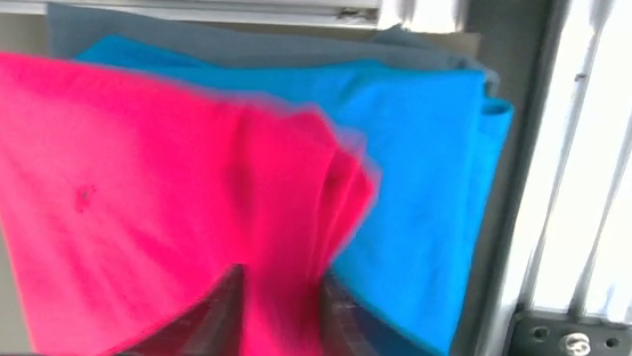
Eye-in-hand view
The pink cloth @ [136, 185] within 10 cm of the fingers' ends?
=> Yes.
